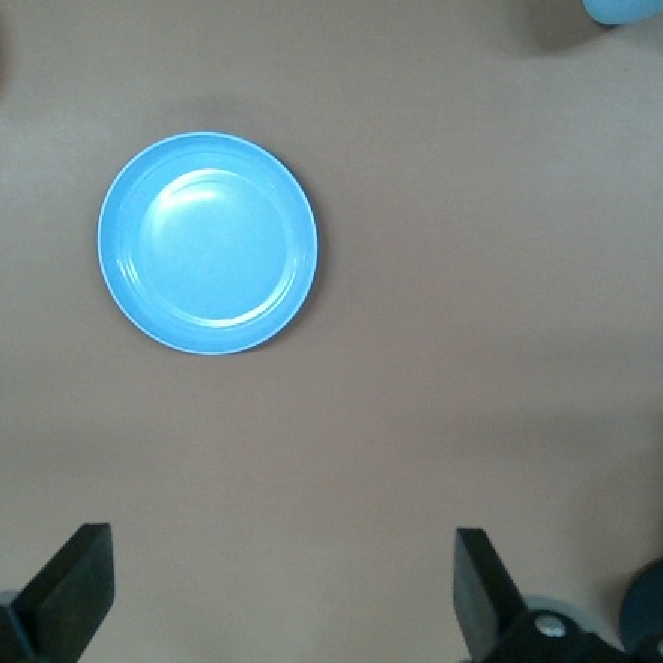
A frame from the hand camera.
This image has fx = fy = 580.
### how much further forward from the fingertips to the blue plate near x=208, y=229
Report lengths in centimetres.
39.4 cm

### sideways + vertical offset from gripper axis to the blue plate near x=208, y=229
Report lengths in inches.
Left by 3.8 in and up by 4.3 in

